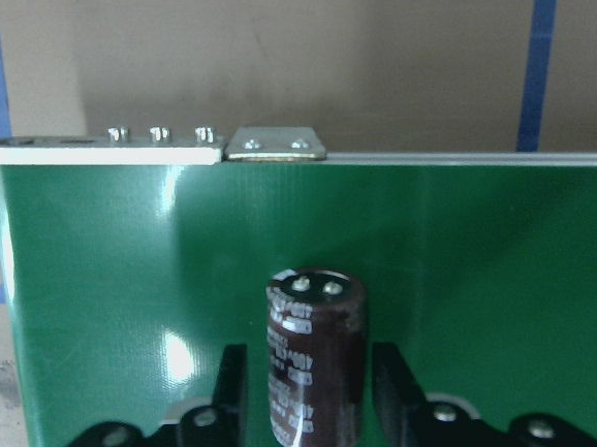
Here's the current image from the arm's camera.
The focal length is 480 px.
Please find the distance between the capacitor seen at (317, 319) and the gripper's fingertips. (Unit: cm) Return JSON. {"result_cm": 3.5}
